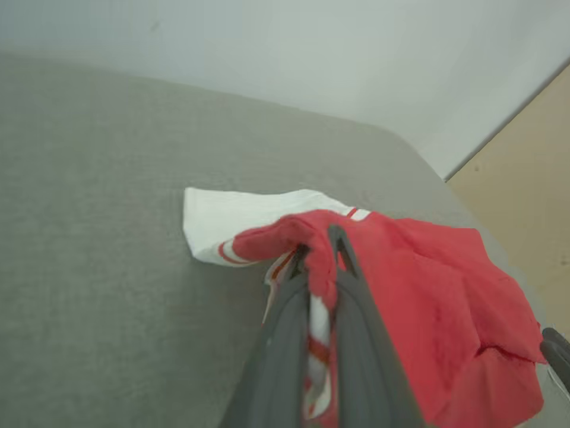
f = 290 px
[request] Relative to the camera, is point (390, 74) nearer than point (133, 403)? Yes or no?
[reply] No.
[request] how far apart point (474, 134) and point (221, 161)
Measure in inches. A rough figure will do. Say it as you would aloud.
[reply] Forty inches.
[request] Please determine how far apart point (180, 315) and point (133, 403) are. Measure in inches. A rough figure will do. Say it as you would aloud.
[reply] Two inches.
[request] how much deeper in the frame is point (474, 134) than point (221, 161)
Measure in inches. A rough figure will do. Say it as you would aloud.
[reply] Twenty-six inches.
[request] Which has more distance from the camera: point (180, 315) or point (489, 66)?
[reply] Point (489, 66).
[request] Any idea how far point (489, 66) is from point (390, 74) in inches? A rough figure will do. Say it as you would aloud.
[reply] Fourteen inches.
